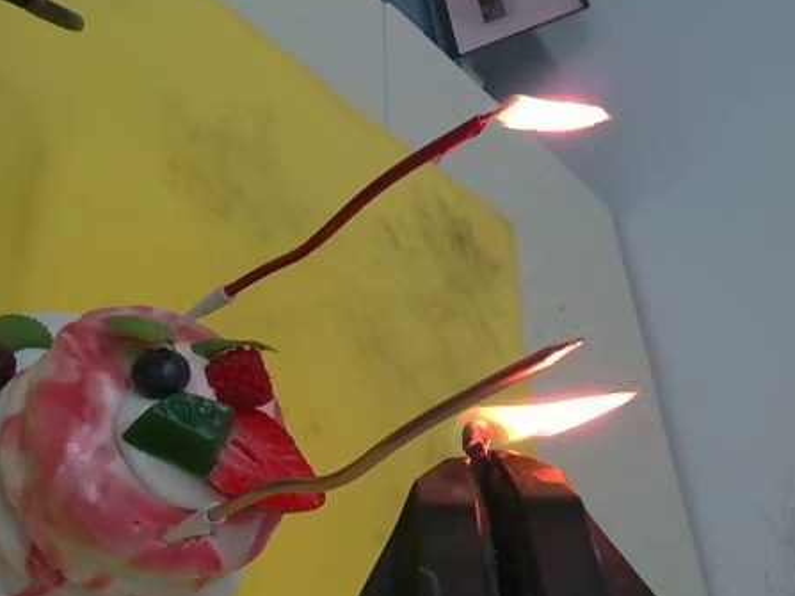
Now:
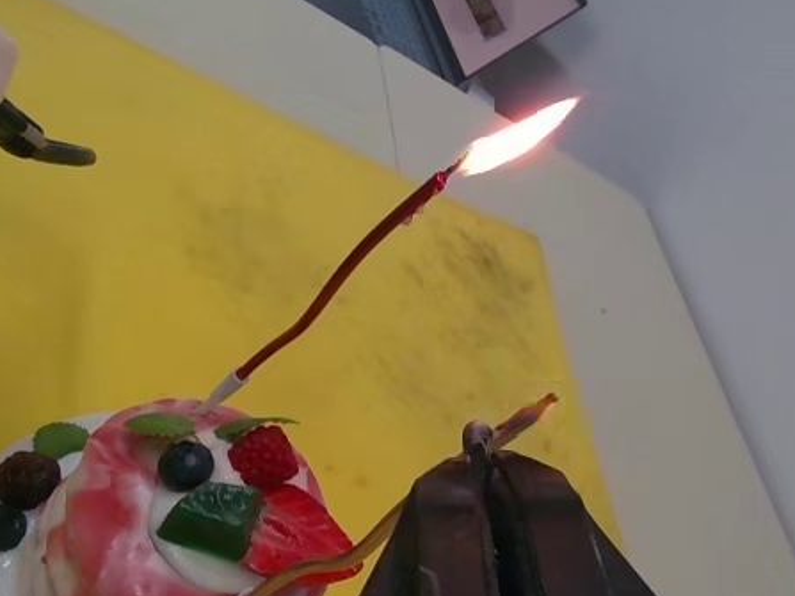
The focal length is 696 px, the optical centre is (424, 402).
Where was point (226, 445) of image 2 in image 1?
[203, 361]
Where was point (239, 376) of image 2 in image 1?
[227, 292]
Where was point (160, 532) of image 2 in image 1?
[127, 436]
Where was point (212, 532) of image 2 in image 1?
[182, 443]
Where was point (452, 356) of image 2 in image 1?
[416, 322]
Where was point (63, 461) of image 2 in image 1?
[19, 354]
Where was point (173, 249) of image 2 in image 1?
[155, 162]
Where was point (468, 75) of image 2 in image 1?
[462, 53]
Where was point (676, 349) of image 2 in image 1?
[622, 356]
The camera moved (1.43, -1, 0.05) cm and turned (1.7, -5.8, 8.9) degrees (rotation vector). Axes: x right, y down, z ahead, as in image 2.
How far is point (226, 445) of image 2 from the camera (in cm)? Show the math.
Match in image 1: (203, 361)
Lens distortion: small
Corrected for the turn = (203, 361) rotated by (-1.7, 5.8, -8.9) degrees = (276, 411)
Shift in x = 276 - 226 = 50 px
Pixels from centre = 276 - 424 = -148 px
Depth = (focal length * move right - pixels from centre * move ahead) / shift = (696 * 1.43 - (-148) * 0.05) / 50 = (995.28 - (-7.4)) / 50 = 1002.68 / 50 = 20.1 cm
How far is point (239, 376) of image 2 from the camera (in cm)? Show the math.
Match in image 1: (227, 292)
Lens distortion: small
Corrected for the turn = (227, 292) rotated by (-1.7, 5.8, -8.9) degrees = (289, 341)
Shift in x = 289 - 239 = 50 px
Pixels from centre = 289 - 424 = -135 px
Depth = (focal length * move right - pixels from centre * move ahead) / shift = (696 * 1.43 - (-135) * 0.05) / 50 = (995.28 - (-6.75)) / 50 = 1002.03 / 50 = 20.0 cm
